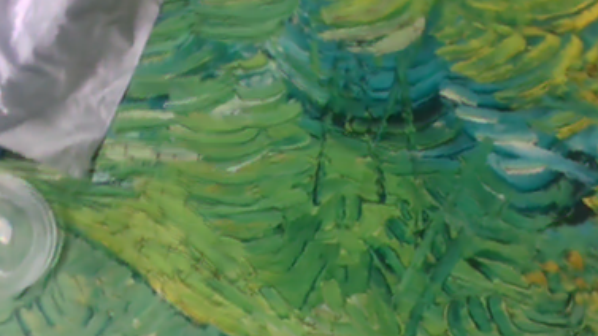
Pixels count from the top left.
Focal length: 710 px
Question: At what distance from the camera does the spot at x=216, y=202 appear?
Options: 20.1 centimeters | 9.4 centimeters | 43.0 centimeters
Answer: 43.0 centimeters

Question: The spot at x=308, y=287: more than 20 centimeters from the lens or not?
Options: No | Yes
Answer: Yes

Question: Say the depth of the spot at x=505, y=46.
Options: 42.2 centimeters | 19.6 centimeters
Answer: 42.2 centimeters

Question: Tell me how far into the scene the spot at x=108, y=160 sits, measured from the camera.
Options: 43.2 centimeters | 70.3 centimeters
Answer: 43.2 centimeters

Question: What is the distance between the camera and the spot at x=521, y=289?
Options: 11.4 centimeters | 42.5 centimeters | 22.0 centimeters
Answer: 42.5 centimeters

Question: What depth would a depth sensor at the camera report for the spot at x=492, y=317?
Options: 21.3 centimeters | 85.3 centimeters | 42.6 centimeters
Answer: 42.6 centimeters

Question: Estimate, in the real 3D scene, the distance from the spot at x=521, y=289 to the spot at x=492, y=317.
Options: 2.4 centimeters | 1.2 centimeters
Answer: 2.4 centimeters

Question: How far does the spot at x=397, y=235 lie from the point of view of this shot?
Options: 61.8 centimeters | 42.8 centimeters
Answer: 42.8 centimeters

